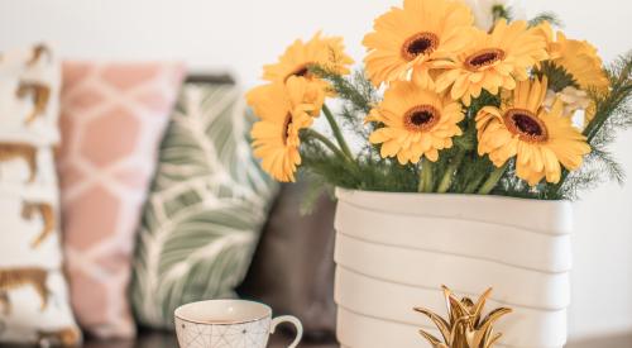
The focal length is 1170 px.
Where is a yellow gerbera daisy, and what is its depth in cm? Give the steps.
Position in the image: (531, 134)
Edges: (482, 109), (582, 162)
Size in pixels = sqrt((582 - 482)^2 + (162 - 109)^2) = 113 px
Real size: about 9.9 cm
Distance = focal length * real size / size in pixels = 1170 * 9.9 / 113 = 102.5 cm
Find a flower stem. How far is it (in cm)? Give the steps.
Position in the image: (336, 132)
Edges: (322, 104), (350, 157)
Size in pixels = sqrt((350 - 322)^2 + (157 - 104)^2) = 60 px
Real size: about 5.9 cm
Distance = focal length * real size / size in pixels = 1170 * 5.9 / 60 = 115.0 cm
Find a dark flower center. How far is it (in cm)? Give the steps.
Position in the image: (526, 125)
Edges: (504, 113), (546, 138)
Size in pixels = sqrt((546 - 504)^2 + (138 - 113)^2) = 49 px
Real size: about 4.3 cm
Distance = focal length * real size / size in pixels = 1170 * 4.3 / 49 = 102.7 cm
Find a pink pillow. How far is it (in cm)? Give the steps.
Position in the image: (109, 179)
Edges: (94, 333), (119, 65)
Size in pixels = sqrt((119 - 94)^2 + (333 - 65)^2) = 269 px
Real size: about 43.0 cm
Distance = focal length * real size / size in pixels = 1170 * 43.0 / 269 = 187.0 cm
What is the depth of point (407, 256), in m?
1.10
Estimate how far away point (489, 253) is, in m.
1.08
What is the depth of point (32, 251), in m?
1.76
